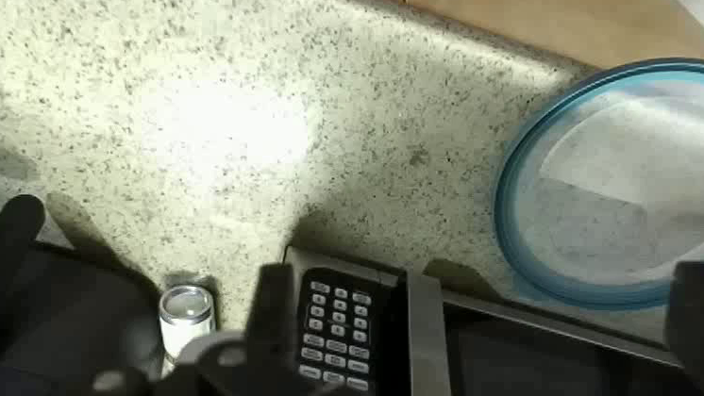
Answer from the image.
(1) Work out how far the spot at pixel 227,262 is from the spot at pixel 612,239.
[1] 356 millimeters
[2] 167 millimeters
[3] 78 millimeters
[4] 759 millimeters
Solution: 1
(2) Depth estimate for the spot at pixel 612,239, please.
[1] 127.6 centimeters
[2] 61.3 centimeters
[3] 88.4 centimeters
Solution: 2
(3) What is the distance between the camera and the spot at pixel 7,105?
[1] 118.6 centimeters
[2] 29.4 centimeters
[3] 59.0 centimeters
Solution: 3
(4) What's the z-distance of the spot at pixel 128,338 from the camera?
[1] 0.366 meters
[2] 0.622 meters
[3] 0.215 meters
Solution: 2
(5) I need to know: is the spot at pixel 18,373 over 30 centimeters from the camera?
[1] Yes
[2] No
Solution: 1
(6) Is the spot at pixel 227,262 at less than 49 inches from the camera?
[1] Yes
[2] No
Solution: 1
